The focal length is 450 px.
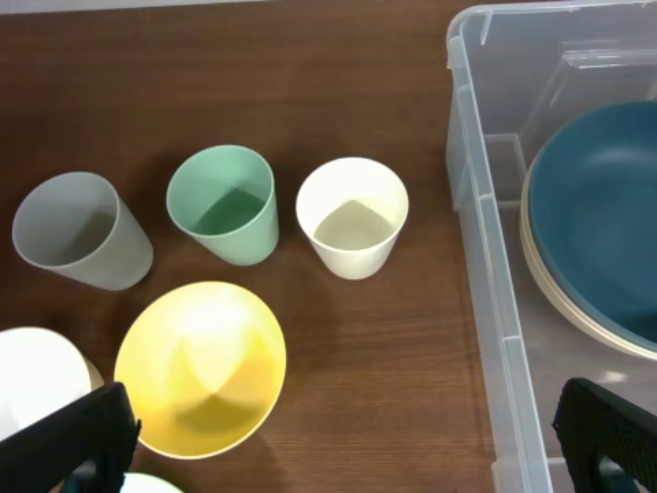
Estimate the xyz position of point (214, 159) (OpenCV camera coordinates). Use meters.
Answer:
(-0.087, -0.066, 0.344)

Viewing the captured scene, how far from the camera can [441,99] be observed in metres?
0.447

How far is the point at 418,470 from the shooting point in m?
0.313

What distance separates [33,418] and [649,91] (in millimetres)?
560

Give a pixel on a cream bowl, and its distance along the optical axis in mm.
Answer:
(568,308), 293 mm

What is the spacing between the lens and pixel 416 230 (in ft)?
1.278

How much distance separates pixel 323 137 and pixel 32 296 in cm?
29.6

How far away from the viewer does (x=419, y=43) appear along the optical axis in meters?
0.481

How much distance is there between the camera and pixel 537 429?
0.631 ft

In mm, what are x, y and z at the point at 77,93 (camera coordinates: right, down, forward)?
(-269, -164, 488)

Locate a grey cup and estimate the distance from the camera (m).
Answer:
[78,230], 0.369 m

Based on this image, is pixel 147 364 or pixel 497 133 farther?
pixel 497 133

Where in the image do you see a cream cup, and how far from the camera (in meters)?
(352, 215), 0.381 meters

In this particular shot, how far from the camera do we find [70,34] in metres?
0.527

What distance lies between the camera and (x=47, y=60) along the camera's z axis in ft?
1.681

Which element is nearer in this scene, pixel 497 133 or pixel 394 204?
pixel 394 204

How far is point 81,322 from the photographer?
0.381 metres

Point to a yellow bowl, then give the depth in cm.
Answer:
(201, 367), 35.2 cm

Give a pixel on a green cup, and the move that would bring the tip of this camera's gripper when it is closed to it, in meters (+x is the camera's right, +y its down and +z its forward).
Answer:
[226,203], offset (-0.091, -0.071, 0.294)

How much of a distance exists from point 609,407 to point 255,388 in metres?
0.298

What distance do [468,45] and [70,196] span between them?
318mm

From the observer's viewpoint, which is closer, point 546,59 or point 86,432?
point 86,432
